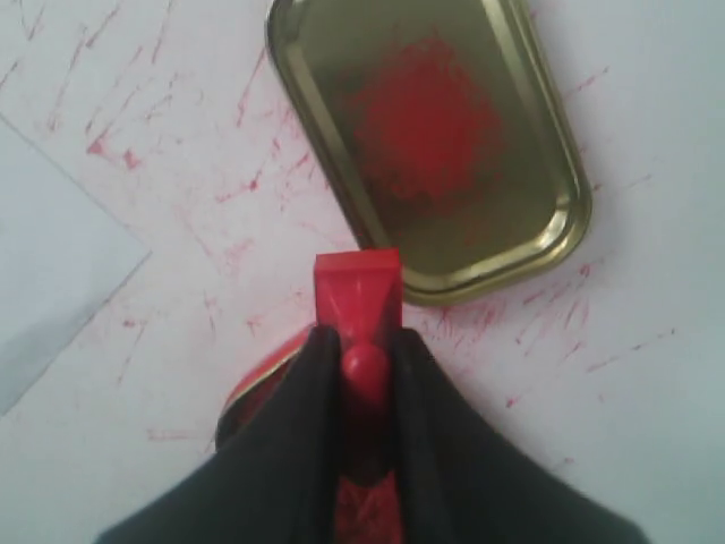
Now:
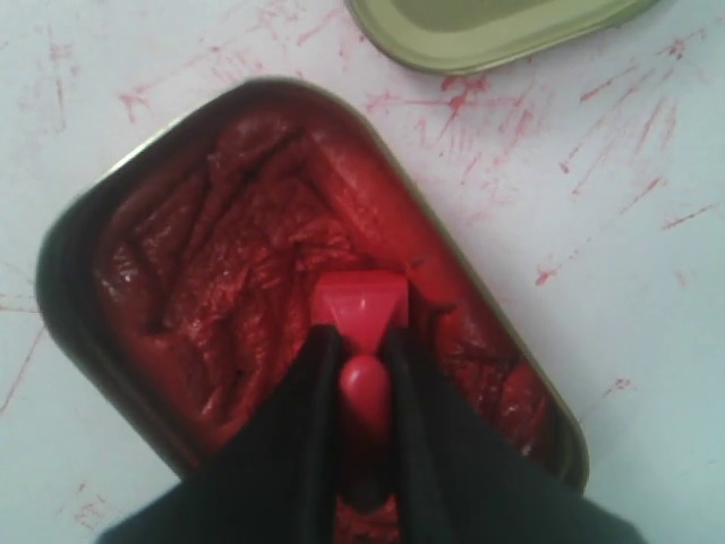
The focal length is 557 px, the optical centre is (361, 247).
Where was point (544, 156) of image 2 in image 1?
[504, 335]
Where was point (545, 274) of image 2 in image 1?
[511, 401]
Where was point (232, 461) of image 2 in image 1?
on the gripper
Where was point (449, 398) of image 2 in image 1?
on the gripper
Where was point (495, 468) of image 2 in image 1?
on the gripper
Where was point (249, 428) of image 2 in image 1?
on the gripper
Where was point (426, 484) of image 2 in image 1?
on the gripper
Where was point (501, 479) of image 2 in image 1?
on the gripper
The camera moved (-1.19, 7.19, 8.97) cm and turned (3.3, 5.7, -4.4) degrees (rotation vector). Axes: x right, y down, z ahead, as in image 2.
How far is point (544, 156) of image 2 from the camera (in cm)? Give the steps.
In image 1: (504, 335)
Lens distortion: small
With the camera's turn undone = (504, 335) rotated by (-3.3, -5.7, 4.4) degrees = (439, 375)
Shift in y = 375 - 156 = 219 px
Pixels from centre = 375 - 247 = 128 px
Depth = (focal length * move down - pixels from centre * move ahead) / shift = (557 * 7.19 - 128 * 8.97) / 219 = (4004.83 - 1148.16) / 219 = 2856.67 / 219 = 13.0 cm
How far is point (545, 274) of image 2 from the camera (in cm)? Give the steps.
In image 1: (511, 401)
Lens distortion: small
With the camera's turn undone = (511, 401) rotated by (-3.3, -5.7, 4.4) degrees = (442, 442)
Shift in y = 442 - 274 = 168 px
Pixels from centre = 442 - 247 = 195 px
Depth = (focal length * move down - pixels from centre * move ahead) / shift = (557 * 7.19 - 195 * 8.97) / 168 = (4004.83 - 1749.15) / 168 = 2255.68 / 168 = 13.4 cm
